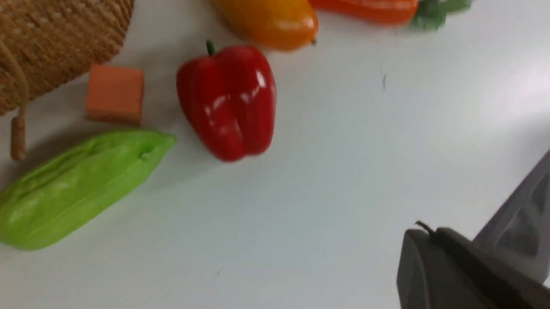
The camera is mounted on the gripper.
> Which of the orange cube located at [115, 87] or the pepper located at [224, 80] does not have the other one to its left, from the camera's view?
The orange cube
> Does the pepper located at [224, 80] need a bigger clear spot on the shelf than the orange cube located at [115, 87] before the robot sets it down?
Yes
> Which direction, right or left, should a viewer glance to move from the orange cube located at [115, 87] over to the pepper located at [224, 80] in this picture?
Right
